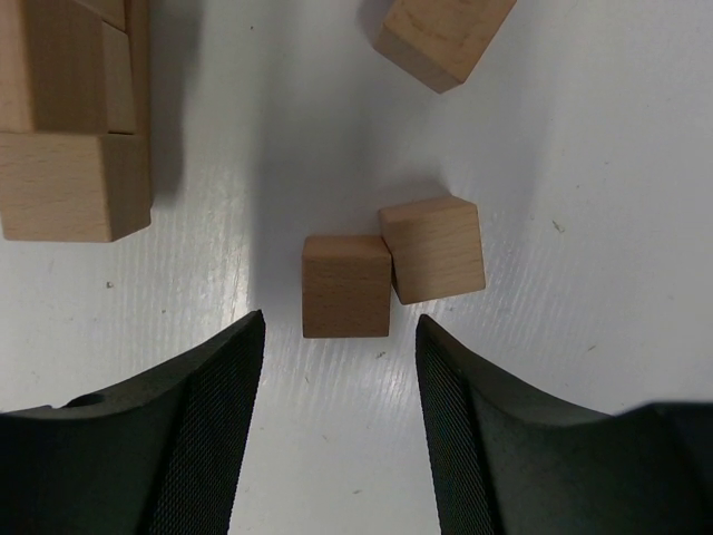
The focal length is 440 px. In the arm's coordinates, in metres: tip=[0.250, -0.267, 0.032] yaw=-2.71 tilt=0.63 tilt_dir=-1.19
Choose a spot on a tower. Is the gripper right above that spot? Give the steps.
Tower: pixel (68, 122)
Where the gripper would land: (337, 322)
Gap right in the image ≈ -0.061 m
Gap up in the image ≈ 0.062 m
Image right, in the arm's axes = (cos(yaw), sin(yaw)) = (cos(-2.71), sin(-2.71)) = (-0.908, -0.418)
Image up, in the arm's axes = (-sin(yaw), cos(yaw)) = (0.418, -0.908)
Move = gap right · image right + gap up · image up = -0.061 · (-0.908, -0.418) + 0.062 · (0.418, -0.908) = (0.081, -0.031) m
Goal = tip + move = (0.250, -0.267) + (0.081, -0.031) = (0.331, -0.298) m
Distance to move = √(0.081² + (-0.031)²) = 0.087 m
Lined up (within 0.02 m)? 0.087 ≥ 0.02, so no
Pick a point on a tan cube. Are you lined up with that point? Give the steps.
Tan cube: pixel (347, 285)
Where the gripper would land: (337, 322)
Gap right in the image ≈ 0.003 m
Gap up in the image ≈ 0.013 m
Image right, in the arm's axes = (cos(yaw), sin(yaw)) = (cos(-2.71), sin(-2.71)) = (-0.908, -0.418)
Image up, in the arm's axes = (-sin(yaw), cos(yaw)) = (0.418, -0.908)
Move = gap right · image right + gap up · image up = 0.003 · (-0.908, -0.418) + 0.013 · (0.418, -0.908) = (0.003, -0.013) m
Goal = tip + move = (0.250, -0.267) + (0.003, -0.013) = (0.253, -0.280) m
Distance to move = √(0.003² + (-0.013)²) = 0.013 m
Lined up (within 0.02 m)? 0.013 < 0.02, so yes
